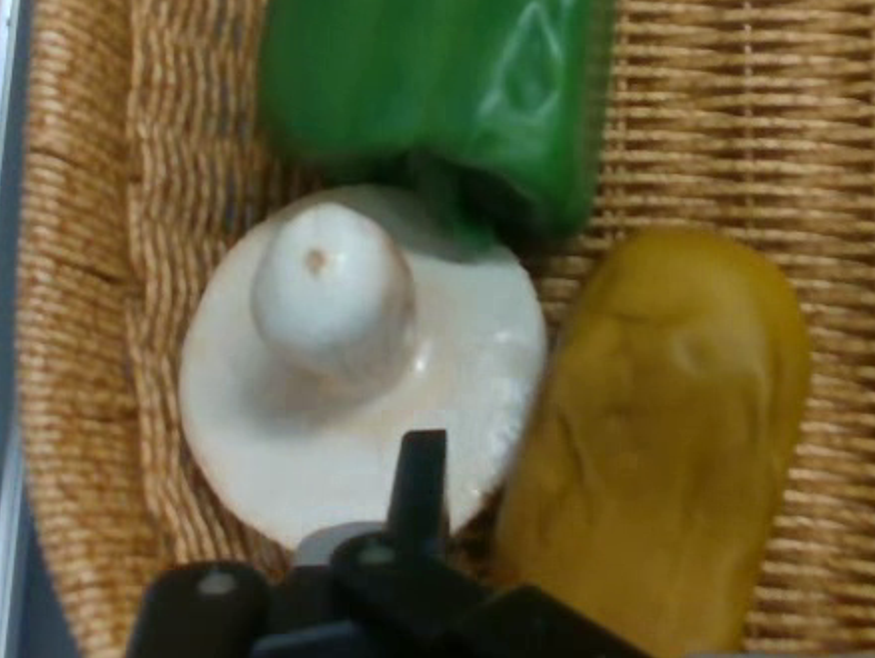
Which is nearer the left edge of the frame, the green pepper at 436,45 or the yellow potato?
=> the green pepper
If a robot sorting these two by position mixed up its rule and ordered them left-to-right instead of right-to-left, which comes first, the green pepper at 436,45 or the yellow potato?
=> the green pepper
